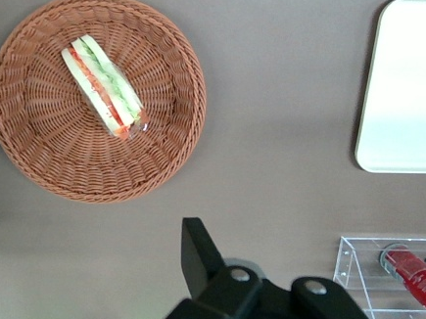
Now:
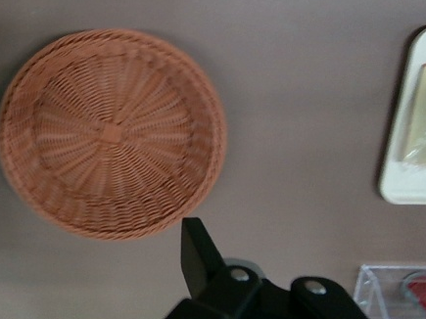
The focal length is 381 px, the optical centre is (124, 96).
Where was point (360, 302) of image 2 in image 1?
[341, 275]
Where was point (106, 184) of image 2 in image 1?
[93, 150]
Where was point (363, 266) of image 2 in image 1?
[343, 238]
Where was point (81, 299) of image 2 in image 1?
[68, 271]
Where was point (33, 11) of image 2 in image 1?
out of view
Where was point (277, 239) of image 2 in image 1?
[259, 209]
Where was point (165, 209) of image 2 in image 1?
[149, 173]
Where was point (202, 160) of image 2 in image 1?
[183, 125]
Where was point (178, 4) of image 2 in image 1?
out of view
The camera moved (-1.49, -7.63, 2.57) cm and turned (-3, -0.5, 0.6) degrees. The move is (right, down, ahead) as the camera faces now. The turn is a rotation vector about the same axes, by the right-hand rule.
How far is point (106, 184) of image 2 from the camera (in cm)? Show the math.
In image 1: (93, 150)
Lens distortion: small
With the camera's turn undone = (93, 150) rotated by (3, 0.5, -0.6) degrees = (97, 130)
Parallax in y = 130 - 184 = -54 px
Pixels from centre = 130 - 96 = 34 px
Depth = (focal length · move down - pixels from centre · move ahead) / parallax = (381 · (-7.63) - 34 · 2.57) / (-54) = (-2907.03 - 87.38) / (-54) = -2994.41 / (-54) = 55.5 cm
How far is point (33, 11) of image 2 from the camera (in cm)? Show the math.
In image 1: out of view, so can't triangulate
Depth ≈ 49.2 cm
